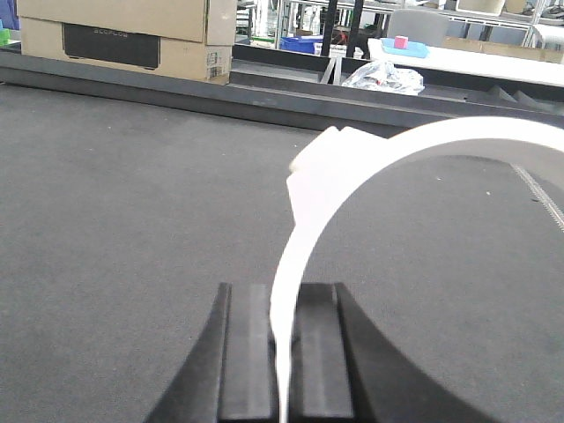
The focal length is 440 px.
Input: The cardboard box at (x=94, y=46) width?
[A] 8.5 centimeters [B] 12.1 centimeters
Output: [A]
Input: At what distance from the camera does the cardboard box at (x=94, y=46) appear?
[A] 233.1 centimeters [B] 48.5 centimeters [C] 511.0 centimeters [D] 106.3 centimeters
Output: [D]
